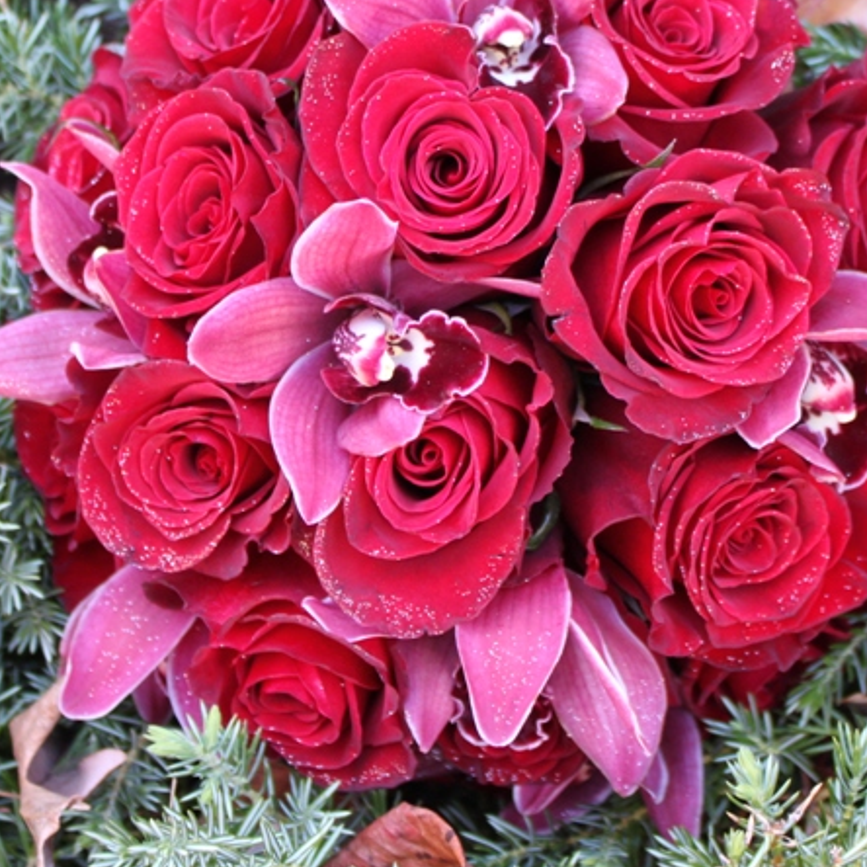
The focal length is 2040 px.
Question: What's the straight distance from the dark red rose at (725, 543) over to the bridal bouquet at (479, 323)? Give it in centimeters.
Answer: 7.2

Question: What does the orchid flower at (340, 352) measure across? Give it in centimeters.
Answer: 6.5

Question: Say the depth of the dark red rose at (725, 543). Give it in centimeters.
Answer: 44.4

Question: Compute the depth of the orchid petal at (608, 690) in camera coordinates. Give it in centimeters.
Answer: 45.6

